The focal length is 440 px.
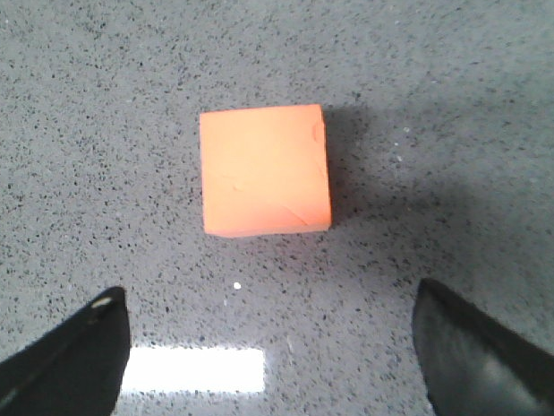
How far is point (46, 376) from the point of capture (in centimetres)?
7.4

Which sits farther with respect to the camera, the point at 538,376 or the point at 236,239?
the point at 236,239

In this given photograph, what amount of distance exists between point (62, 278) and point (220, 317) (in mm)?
102

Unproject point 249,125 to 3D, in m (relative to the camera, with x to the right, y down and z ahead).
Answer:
(-0.014, -0.041, 0.218)

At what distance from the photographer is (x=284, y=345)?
26.2 cm

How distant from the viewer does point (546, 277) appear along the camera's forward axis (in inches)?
10.17

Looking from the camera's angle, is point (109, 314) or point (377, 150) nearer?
point (109, 314)

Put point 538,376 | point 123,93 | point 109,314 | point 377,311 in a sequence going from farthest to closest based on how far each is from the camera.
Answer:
1. point 123,93
2. point 377,311
3. point 109,314
4. point 538,376

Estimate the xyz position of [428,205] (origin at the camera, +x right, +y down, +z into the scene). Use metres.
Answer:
(0.091, -0.001, 0.267)

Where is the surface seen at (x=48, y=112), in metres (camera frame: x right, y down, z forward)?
(-0.150, -0.063, 0.289)

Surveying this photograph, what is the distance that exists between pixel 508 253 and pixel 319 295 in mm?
112

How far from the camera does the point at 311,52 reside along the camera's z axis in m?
0.283

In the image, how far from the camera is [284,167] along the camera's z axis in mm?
214

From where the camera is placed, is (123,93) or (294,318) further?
(123,93)

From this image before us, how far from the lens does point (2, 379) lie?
7.3cm

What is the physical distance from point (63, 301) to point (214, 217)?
0.422 ft

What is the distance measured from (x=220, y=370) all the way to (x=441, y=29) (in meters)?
0.250

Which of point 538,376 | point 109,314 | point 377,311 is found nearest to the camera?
point 538,376

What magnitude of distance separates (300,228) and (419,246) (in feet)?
0.274

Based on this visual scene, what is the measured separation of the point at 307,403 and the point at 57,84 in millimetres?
255

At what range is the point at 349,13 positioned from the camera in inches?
11.21

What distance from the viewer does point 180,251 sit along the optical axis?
0.273 metres

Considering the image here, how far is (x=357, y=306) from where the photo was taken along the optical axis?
0.861ft
